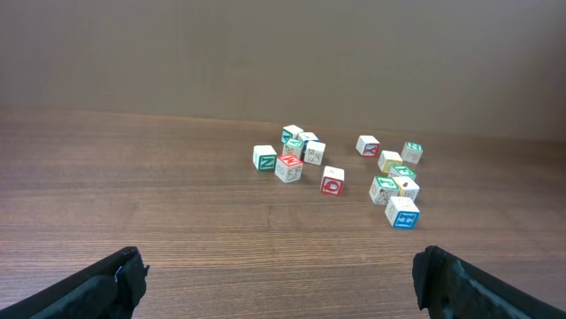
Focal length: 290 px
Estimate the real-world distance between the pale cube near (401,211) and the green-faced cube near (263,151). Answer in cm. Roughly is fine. 21 centimeters
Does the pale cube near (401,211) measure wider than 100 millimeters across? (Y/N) N
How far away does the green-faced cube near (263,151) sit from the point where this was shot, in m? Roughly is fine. 0.45 meters
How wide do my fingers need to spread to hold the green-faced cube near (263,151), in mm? 36 millimeters
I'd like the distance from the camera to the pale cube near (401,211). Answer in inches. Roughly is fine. 14 inches
